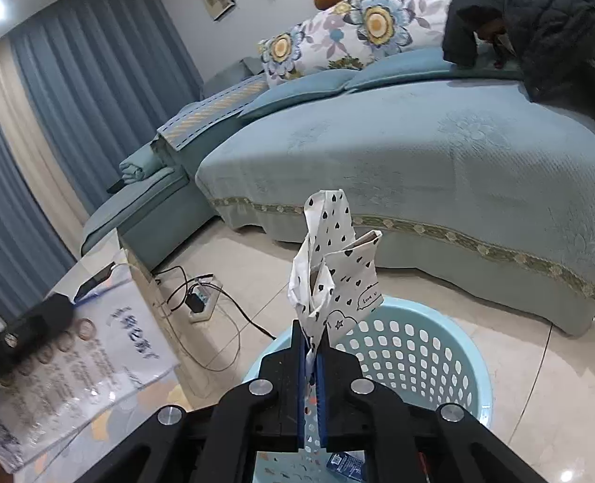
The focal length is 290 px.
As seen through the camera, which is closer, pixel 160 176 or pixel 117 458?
pixel 117 458

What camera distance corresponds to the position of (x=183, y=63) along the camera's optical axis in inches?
86.71

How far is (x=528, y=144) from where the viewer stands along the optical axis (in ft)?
1.06

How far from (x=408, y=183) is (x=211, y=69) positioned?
7.776 ft

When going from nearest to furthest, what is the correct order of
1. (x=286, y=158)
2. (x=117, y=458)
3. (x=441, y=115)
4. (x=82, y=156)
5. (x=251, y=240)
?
(x=117, y=458) → (x=441, y=115) → (x=286, y=158) → (x=251, y=240) → (x=82, y=156)

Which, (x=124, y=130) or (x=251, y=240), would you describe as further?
(x=124, y=130)

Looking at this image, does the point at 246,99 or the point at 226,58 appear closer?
the point at 246,99

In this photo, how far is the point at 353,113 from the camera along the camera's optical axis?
69.9 cm

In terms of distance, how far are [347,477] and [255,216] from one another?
1.00m

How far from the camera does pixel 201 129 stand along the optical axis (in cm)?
128.7

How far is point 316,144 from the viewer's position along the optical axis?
0.68m

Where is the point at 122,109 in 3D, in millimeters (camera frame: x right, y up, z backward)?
(-1495, 1155, -1972)

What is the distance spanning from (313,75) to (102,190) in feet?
6.42

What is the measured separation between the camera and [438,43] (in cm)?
69.3

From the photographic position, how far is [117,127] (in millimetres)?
1983

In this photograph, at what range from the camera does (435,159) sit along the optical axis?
0.46 m

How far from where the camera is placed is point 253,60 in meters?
1.74

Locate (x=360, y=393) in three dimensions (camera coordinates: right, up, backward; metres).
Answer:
(0.018, -0.043, -0.072)

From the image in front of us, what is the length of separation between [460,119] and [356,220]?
1.215 feet

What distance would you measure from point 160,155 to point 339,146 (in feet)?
4.29

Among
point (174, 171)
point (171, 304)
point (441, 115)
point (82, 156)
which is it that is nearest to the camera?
point (441, 115)

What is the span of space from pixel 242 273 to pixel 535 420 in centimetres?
106.9

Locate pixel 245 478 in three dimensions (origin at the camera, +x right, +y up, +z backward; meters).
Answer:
(-0.012, -0.052, -0.048)
